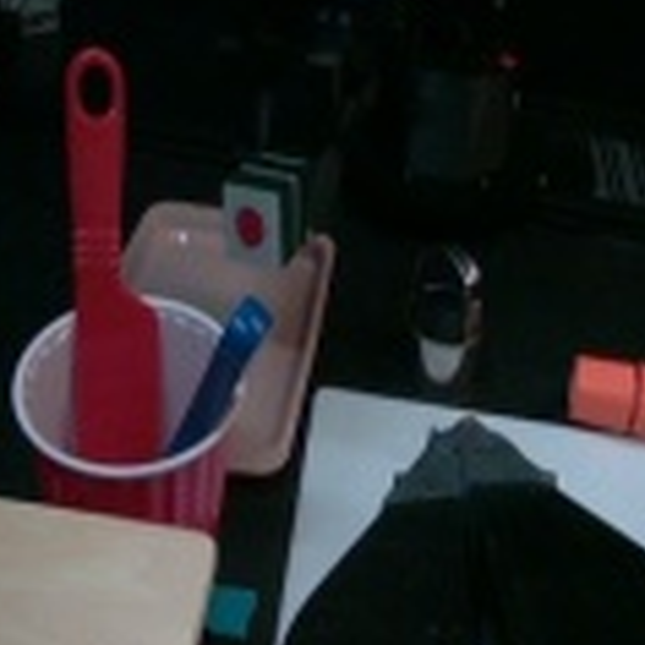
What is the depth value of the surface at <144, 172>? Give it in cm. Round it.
Somewhere near 75 centimetres.
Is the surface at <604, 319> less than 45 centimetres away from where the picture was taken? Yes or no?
no
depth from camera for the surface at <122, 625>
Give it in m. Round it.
Estimated at 0.28 metres.
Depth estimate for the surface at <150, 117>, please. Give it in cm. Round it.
Looks like 81 centimetres.
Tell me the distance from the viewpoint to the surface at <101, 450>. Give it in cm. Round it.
Estimated at 40 centimetres.
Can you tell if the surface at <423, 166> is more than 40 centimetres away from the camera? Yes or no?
yes
